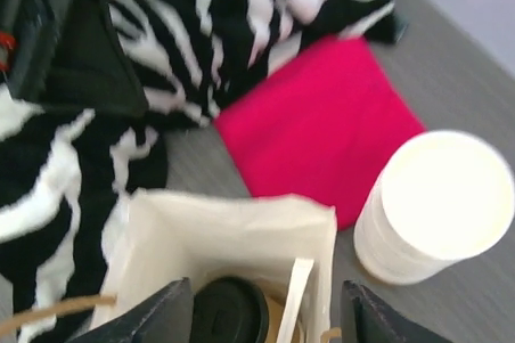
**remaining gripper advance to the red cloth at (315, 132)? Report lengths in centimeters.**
35.8 cm.

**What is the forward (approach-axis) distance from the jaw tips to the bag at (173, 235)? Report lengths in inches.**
4.0 in.

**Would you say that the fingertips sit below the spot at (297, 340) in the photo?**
No.

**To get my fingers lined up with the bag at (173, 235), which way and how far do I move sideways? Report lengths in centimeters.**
Left: 6.2 cm.

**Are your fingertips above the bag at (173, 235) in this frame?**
No.

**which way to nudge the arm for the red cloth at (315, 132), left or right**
Right.

